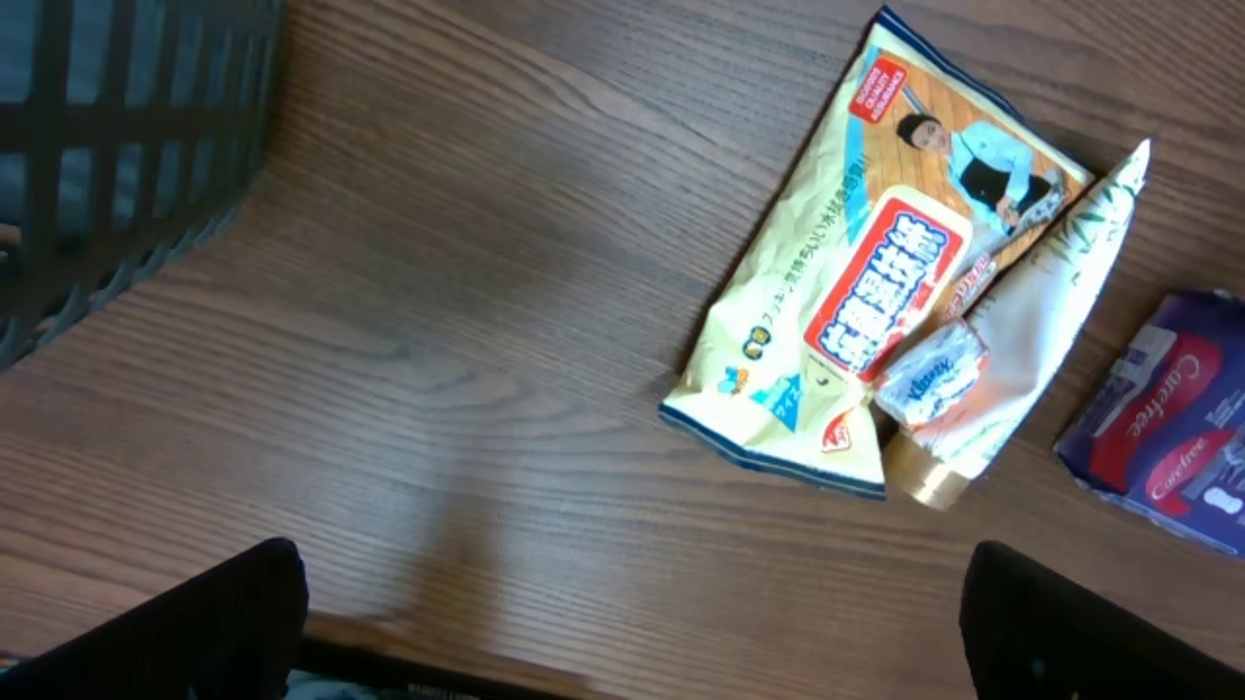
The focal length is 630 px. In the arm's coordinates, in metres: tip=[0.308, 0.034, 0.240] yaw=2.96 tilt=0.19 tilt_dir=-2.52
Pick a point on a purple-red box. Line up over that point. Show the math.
Purple-red box: at (1152, 446)
Going straight down, the gripper lands at: (562, 266)
Gap right in the picture ~ 0.322 m
Gap up in the picture ~ -0.094 m
Picture right, in the arm's axes = (cos(yaw), sin(yaw)) = (cos(2.96), sin(2.96)) = (-0.984, 0.181)
Picture up, in the arm's axes = (-sin(yaw), cos(yaw)) = (-0.181, -0.984)
Move = gap right * picture right + gap up * picture up = 0.322 * (-0.984, 0.181) + (-0.094) * (-0.181, -0.984) = (-0.300, 0.151) m
Target = tip + move = (0.308, 0.034) + (-0.300, 0.151) = (0.008, 0.185) m
Distance to move = sqrt((-0.300)**2 + 0.151**2) = 0.336 m
Already lined up (within 0.02 m)? 0.336 >= 0.02, so no
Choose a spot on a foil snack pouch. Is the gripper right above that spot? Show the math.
Foil snack pouch: at (926, 193)
Going straight down, the gripper lands at: (562, 266)
Gap right in the picture ~ 0.186 m
Gap up in the picture ~ 0.039 m
Picture right, in the arm's axes = (cos(yaw), sin(yaw)) = (cos(2.96), sin(2.96)) = (-0.984, 0.181)
Picture up, in the arm's axes = (-sin(yaw), cos(yaw)) = (-0.181, -0.984)
Move = gap right * picture right + gap up * picture up = 0.186 * (-0.984, 0.181) + 0.039 * (-0.181, -0.984) = (-0.190, -0.005) m
Target = tip + move = (0.308, 0.034) + (-0.190, -0.005) = (0.118, 0.029) m
Distance to move = sqrt((-0.190)**2 + (-0.005)**2) = 0.190 m
Lined up (within 0.02 m)? 0.190 >= 0.02, so no
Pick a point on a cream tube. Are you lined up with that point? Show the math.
Cream tube: at (1026, 319)
Going straight down, the gripper lands at: (562, 266)
Gap right in the picture ~ 0.241 m
Gap up in the picture ~ -0.025 m
Picture right, in the arm's axes = (cos(yaw), sin(yaw)) = (cos(2.96), sin(2.96)) = (-0.984, 0.181)
Picture up, in the arm's axes = (-sin(yaw), cos(yaw)) = (-0.181, -0.984)
Move = gap right * picture right + gap up * picture up = 0.241 * (-0.984, 0.181) + (-0.025) * (-0.181, -0.984) = (-0.233, 0.068) m
Target = tip + move = (0.308, 0.034) + (-0.233, 0.068) = (0.075, 0.102) m
Distance to move = sqrt((-0.233)**2 + 0.068**2) = 0.243 m
Lined up (within 0.02 m)? 0.243 >= 0.02, so no
